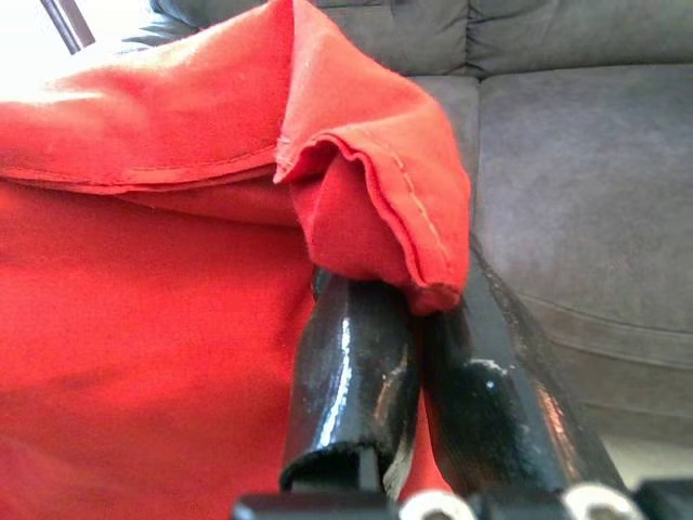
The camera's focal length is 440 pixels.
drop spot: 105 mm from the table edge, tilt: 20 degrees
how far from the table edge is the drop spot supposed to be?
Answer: the drop spot is listed as 105 mm from the table edge.
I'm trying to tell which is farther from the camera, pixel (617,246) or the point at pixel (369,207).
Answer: pixel (617,246)
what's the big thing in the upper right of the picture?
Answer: that's a grey couch.
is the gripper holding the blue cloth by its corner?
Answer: the cloth the gripper has hold of is red, not blue.
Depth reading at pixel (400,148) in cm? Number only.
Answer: 6.1
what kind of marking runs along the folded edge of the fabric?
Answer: a line of stitching
